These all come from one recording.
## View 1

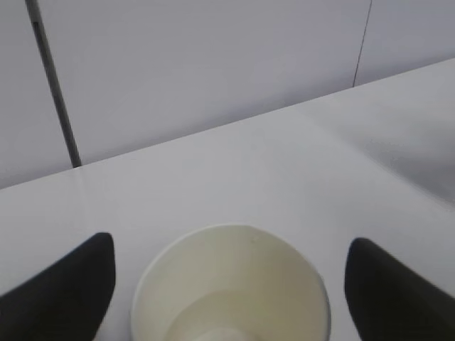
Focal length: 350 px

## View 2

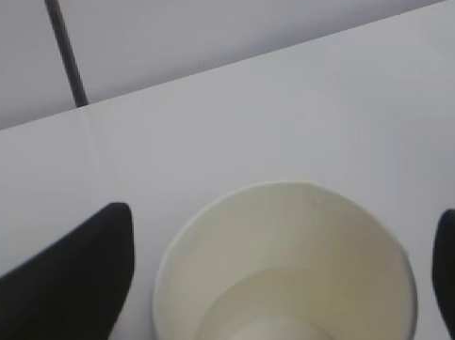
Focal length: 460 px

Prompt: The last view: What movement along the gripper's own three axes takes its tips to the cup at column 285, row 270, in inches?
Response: left: 0.0, down: 1.8, forward: 1.5

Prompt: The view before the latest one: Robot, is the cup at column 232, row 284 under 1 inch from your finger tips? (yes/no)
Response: No.

